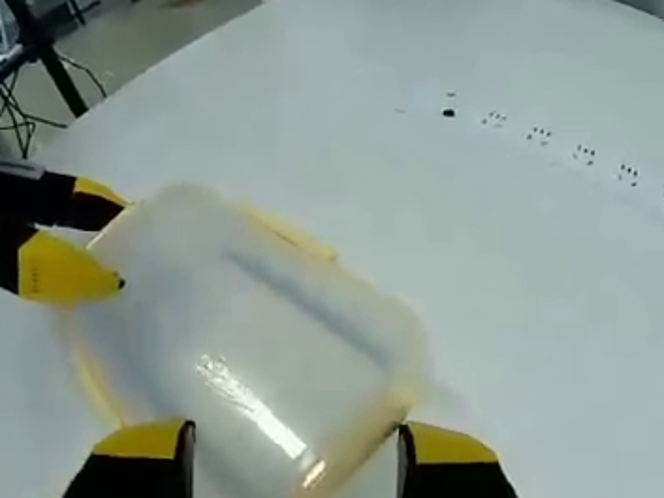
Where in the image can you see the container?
[243,352]

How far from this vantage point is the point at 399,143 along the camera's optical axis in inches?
12.27

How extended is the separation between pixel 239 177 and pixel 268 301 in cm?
15.3

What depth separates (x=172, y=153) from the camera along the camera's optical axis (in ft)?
1.199

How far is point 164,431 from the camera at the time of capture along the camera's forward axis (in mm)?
93

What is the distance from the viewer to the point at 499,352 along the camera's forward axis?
0.193 meters

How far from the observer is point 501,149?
0.289 m

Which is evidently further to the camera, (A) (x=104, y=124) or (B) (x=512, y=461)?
(A) (x=104, y=124)

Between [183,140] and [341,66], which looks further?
[341,66]

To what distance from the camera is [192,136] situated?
377mm

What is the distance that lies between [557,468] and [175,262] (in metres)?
0.226

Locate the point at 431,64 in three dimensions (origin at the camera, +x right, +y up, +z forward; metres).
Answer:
(0.113, 0.200, 0.391)

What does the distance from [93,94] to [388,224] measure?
2969 mm

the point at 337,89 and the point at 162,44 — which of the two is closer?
the point at 337,89

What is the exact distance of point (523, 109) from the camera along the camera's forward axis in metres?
0.318

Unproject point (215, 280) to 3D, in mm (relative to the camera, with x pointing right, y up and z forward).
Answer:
(-61, -17, 202)

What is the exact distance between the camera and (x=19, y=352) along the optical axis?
23.8 cm

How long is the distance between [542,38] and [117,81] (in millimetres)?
2971
